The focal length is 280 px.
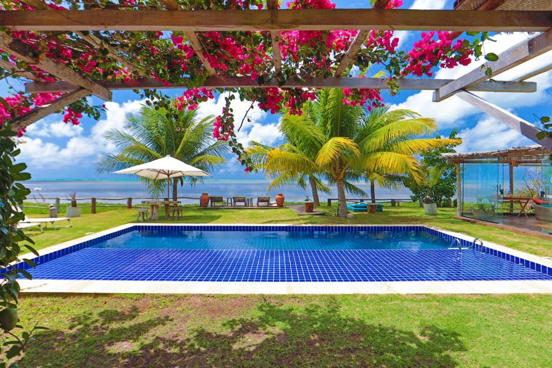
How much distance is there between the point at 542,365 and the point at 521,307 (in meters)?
1.23

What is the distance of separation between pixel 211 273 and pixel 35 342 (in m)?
2.52

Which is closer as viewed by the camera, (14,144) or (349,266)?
(14,144)

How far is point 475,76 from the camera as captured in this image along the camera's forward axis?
10.2 ft

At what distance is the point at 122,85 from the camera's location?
3.36m

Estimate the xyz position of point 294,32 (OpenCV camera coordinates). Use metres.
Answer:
(0.20, -1.65, 2.99)

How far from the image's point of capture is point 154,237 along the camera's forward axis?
797 cm

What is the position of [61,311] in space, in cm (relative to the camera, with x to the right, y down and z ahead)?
(-243, 145, 312)

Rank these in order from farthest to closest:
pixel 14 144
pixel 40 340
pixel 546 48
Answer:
pixel 40 340 > pixel 546 48 > pixel 14 144

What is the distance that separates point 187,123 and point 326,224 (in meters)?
9.97

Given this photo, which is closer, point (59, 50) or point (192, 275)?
point (59, 50)

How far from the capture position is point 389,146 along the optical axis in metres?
10.6

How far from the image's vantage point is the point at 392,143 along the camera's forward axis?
1073 centimetres

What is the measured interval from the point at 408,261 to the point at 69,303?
560 cm

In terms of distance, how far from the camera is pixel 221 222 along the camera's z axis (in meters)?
9.59

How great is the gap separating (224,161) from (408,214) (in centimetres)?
938

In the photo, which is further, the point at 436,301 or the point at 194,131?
the point at 194,131

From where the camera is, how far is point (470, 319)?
114 inches

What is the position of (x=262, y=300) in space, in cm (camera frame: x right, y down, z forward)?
(-16, 143, 336)

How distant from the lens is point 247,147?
11.1 metres

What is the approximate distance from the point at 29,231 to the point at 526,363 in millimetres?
10168

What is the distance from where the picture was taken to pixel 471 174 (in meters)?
10.3

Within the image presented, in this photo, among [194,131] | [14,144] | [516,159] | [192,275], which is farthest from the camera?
[194,131]
